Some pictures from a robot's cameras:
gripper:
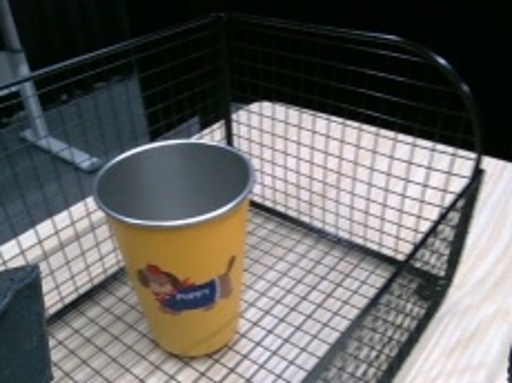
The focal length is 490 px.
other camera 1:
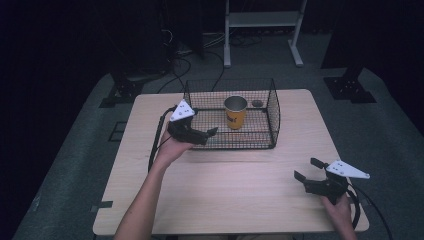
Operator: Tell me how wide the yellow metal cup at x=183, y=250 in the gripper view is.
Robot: 0.067 m
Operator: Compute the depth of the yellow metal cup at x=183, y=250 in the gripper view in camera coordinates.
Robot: 0.237 m
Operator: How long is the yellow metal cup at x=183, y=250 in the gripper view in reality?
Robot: 0.122 m
